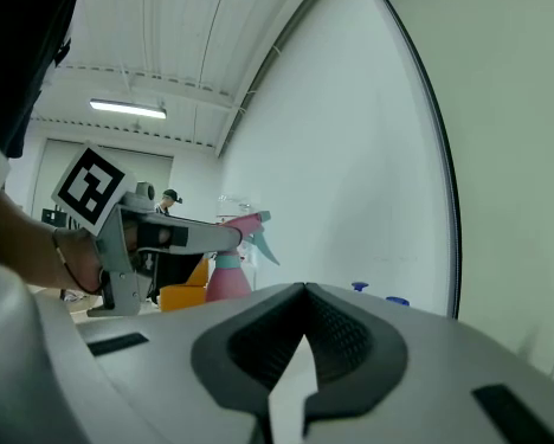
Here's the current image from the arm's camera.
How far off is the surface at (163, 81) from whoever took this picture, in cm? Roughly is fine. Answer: About 188 centimetres
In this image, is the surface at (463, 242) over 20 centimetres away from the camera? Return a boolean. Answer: True
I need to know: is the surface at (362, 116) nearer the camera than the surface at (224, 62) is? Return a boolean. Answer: True
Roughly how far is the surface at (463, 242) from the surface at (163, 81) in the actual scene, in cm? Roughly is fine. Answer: About 324 centimetres
